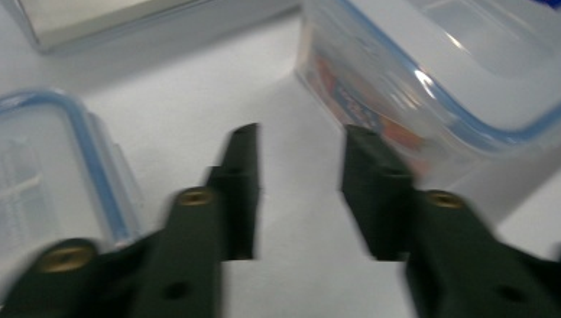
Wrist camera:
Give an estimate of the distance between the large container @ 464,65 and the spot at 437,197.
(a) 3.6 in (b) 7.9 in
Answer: (a) 3.6 in
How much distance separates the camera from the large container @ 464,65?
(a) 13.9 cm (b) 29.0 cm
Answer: (a) 13.9 cm
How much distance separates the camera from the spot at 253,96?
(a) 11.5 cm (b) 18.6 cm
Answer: (b) 18.6 cm
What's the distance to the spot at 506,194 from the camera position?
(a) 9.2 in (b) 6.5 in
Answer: (b) 6.5 in
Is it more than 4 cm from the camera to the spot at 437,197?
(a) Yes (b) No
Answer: (a) Yes
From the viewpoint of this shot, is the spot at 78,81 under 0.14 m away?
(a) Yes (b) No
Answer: (b) No
